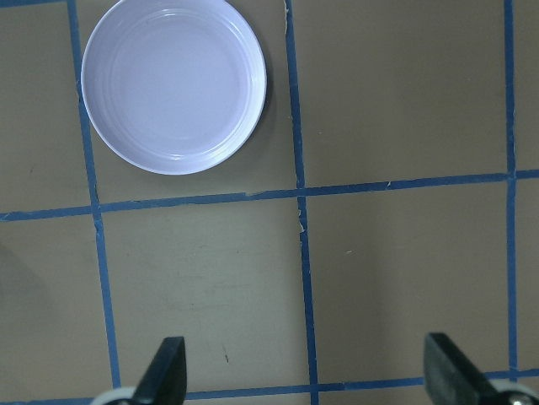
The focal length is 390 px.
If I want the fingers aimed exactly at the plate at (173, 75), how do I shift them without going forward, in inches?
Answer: 5.0 in to the left, then 6.7 in up
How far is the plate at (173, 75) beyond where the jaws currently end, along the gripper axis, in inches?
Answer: 11.9 in
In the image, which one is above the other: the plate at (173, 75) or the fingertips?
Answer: the plate at (173, 75)
